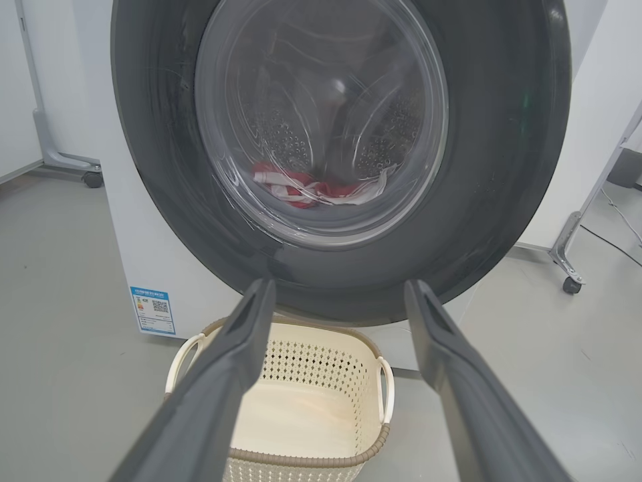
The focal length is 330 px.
Input: Give me the depth of the spot at pixel x=514, y=41.
[1] 40 centimeters
[2] 24 centimeters
Output: [2]
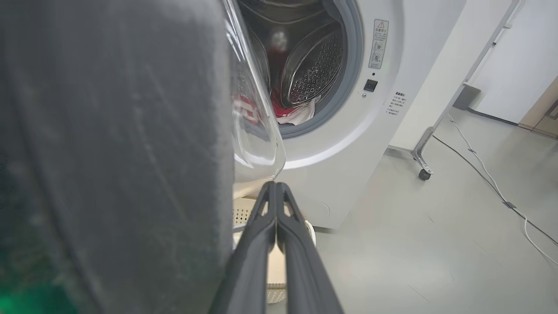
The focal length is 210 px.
Input: Give me the depth of the spot at pixel x=423, y=211.
[1] 317 centimeters
[2] 171 centimeters
[3] 93 centimeters
[4] 587 centimeters
Output: [3]
